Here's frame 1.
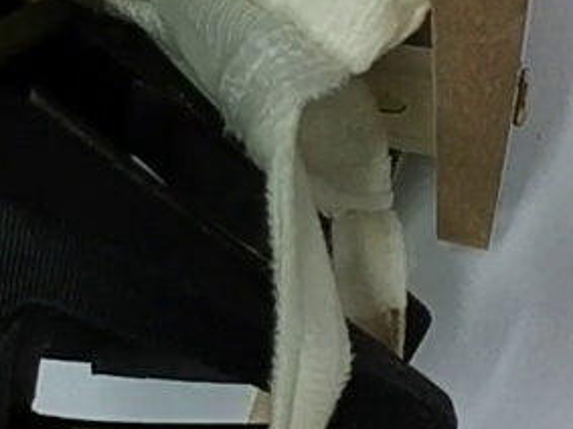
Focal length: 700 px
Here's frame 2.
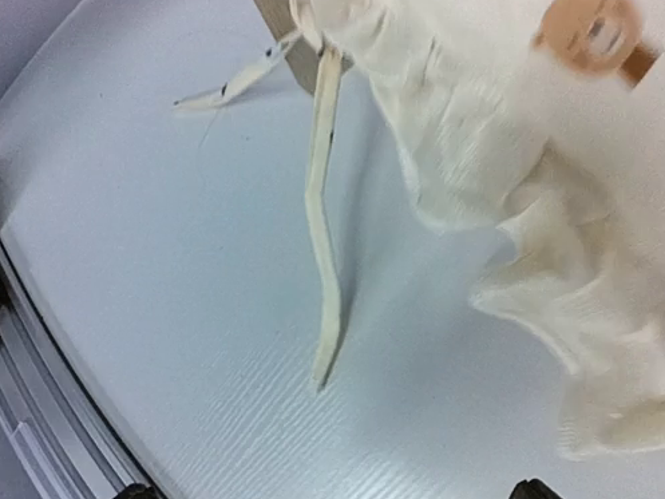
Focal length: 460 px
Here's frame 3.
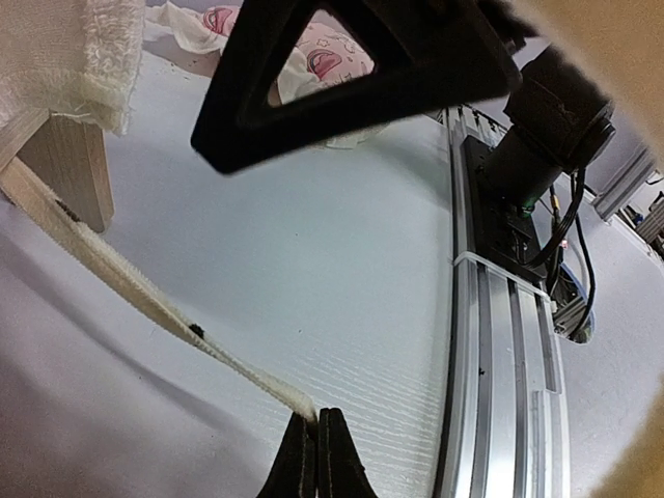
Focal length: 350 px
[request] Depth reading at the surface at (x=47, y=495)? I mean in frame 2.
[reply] The camera is 0.267 m from the surface at (x=47, y=495).
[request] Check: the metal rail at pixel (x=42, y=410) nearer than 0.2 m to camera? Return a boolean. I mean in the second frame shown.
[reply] false
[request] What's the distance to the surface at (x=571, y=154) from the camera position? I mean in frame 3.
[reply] Roughly 0.219 m.
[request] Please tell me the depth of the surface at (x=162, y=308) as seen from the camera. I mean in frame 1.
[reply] It's about 0.077 m away.
